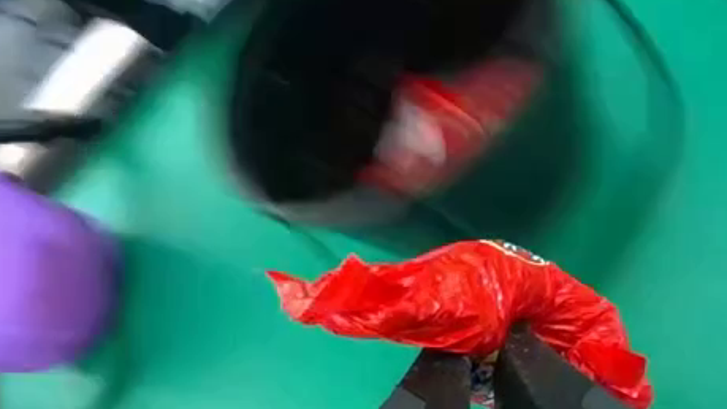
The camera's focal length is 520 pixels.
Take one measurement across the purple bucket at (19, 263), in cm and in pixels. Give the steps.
Physical size ≈ 15.3 cm
Edge pixels: (19, 186), (19, 370)
Size in the image = 370 − 186 = 184 px
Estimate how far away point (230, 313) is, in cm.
39.3
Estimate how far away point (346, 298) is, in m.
0.09
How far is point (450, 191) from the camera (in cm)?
20.4
